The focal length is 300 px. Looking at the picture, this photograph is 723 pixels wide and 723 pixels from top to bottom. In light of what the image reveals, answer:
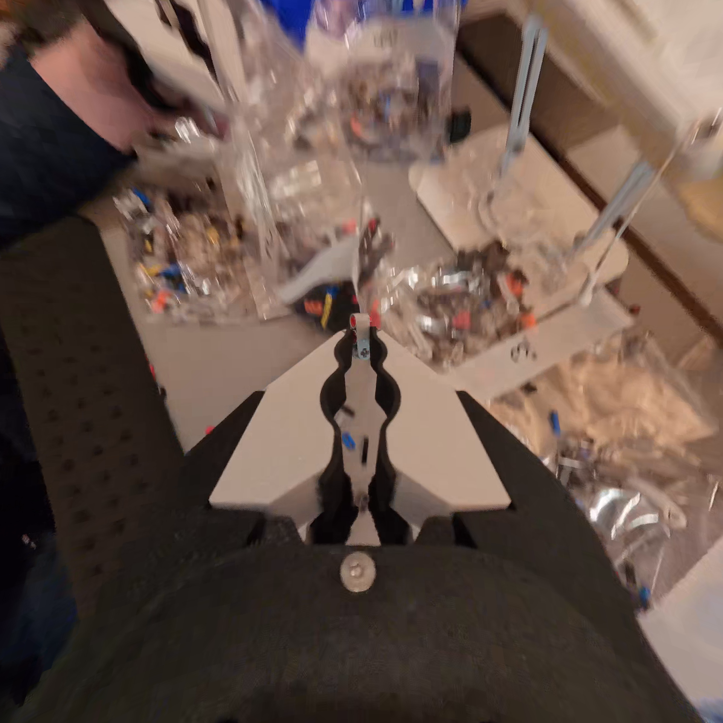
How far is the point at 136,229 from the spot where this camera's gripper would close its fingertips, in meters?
0.307

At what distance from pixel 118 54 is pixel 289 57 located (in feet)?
0.693

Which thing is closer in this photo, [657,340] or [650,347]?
[650,347]

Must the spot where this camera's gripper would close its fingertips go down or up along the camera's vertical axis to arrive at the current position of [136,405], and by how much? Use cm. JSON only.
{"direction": "down", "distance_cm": 5.2}

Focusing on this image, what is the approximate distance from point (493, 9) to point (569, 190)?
32.9 centimetres

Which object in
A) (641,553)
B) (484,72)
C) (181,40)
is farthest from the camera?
(484,72)

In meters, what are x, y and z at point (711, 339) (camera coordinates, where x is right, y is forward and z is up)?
(0.358, 0.310, 0.023)

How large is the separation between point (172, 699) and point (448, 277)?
1.081 feet

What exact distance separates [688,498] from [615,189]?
337mm

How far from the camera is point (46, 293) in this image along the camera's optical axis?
0.282 metres

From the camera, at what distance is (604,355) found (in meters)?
0.282

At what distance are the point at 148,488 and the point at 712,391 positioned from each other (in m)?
0.515

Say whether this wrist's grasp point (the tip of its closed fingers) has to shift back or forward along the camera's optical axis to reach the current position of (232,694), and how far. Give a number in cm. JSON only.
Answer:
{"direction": "back", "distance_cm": 11.5}

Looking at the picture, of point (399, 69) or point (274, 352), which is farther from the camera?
point (399, 69)

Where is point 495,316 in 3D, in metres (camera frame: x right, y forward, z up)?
(0.133, 0.300, 0.044)

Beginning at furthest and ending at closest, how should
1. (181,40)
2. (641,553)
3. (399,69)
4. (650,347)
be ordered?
(399,69) > (650,347) > (641,553) > (181,40)

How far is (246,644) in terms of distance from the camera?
0.137ft

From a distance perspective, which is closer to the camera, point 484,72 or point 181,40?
point 181,40

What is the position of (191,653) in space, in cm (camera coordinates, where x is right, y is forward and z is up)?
(-2.3, 4.1, -3.9)

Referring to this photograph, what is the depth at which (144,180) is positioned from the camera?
0.332 m

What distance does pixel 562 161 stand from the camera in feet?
1.215

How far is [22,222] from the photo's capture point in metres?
0.292

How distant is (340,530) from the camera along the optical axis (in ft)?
0.830

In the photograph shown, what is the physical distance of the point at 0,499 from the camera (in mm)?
283

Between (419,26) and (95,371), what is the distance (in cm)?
46.9

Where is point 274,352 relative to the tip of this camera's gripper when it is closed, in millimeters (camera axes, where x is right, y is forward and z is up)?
(-85, 142, -6)

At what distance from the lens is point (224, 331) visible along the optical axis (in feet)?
0.979
